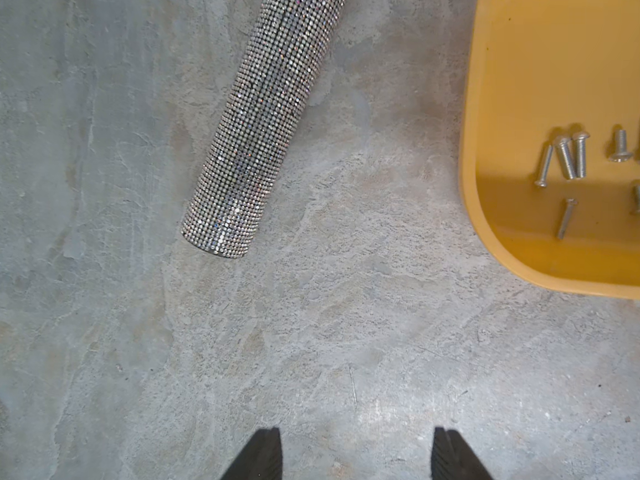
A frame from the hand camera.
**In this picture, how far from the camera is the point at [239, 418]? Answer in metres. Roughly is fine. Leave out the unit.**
0.25

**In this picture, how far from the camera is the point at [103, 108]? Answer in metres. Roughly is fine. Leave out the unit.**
0.24

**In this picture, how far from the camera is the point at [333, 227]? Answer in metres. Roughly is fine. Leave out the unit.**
0.23

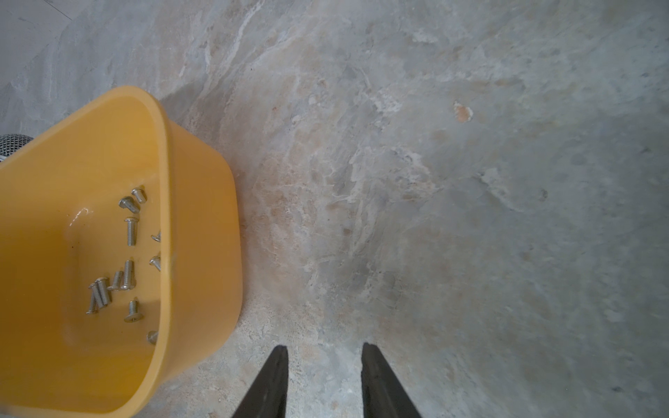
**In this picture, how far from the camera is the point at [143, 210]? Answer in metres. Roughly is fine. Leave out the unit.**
0.21

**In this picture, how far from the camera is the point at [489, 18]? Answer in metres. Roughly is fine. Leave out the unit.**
0.13

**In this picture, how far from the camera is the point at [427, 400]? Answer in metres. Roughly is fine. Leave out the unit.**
0.12

